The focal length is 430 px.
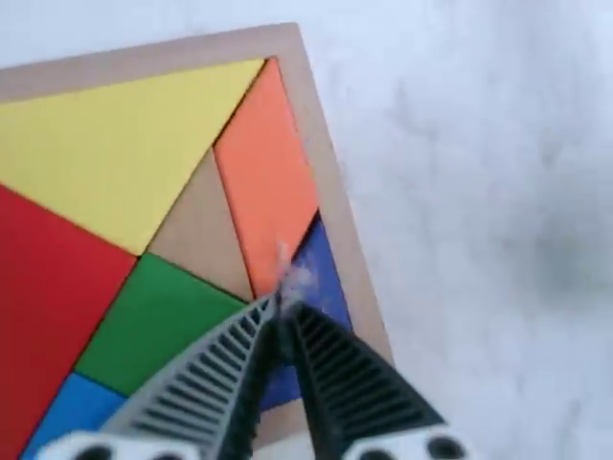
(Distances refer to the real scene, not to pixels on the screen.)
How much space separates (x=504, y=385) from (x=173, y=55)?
15.2 cm

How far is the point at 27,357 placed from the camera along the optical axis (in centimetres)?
11.8

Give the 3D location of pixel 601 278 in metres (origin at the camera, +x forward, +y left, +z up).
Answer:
(0.157, -0.107, -0.017)

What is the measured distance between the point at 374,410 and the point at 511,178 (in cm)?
10.5

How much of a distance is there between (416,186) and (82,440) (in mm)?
116

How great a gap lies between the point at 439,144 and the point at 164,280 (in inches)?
3.94

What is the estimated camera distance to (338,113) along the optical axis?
143mm

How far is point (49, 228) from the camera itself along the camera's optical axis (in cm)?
12.1

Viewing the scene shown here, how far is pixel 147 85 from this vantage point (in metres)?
0.131

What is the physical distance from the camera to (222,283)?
0.424 ft

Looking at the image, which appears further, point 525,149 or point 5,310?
point 525,149

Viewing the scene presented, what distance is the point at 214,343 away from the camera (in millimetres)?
102

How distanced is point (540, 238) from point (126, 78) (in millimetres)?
147

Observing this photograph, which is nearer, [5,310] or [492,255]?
[5,310]

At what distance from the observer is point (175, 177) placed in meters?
0.129

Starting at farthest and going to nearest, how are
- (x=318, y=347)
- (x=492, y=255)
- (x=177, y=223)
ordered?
1. (x=492, y=255)
2. (x=177, y=223)
3. (x=318, y=347)

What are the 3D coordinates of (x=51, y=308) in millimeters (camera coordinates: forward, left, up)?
(120, 71, -21)

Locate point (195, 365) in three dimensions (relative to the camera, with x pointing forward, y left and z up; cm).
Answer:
(9.5, 2.4, -3.0)

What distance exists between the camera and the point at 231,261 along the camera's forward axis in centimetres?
13.0

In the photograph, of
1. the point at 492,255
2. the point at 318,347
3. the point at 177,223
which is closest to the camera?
the point at 318,347

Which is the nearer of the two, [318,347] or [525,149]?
[318,347]

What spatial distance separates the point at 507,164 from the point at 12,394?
6.65 inches

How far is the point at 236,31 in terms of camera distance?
0.138 meters
